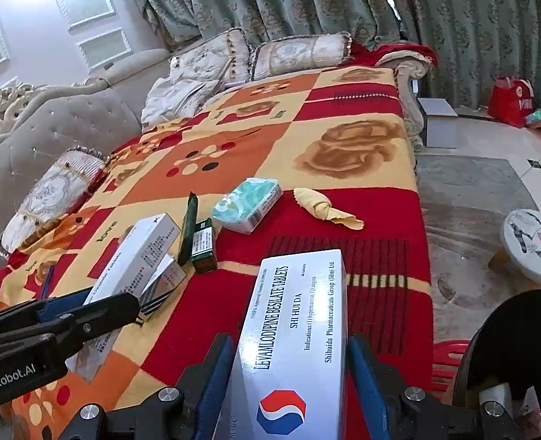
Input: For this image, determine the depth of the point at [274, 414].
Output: 0.078 m.
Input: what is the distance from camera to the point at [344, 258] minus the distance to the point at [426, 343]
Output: 0.081 m.
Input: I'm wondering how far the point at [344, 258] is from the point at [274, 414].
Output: 0.184 m.
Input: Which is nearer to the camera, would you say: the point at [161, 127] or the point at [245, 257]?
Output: The point at [245, 257].
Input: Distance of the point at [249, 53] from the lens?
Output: 1.727 m.
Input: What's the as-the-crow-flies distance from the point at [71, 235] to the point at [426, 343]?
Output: 0.995 m.
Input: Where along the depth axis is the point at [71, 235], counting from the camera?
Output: 0.770 m.
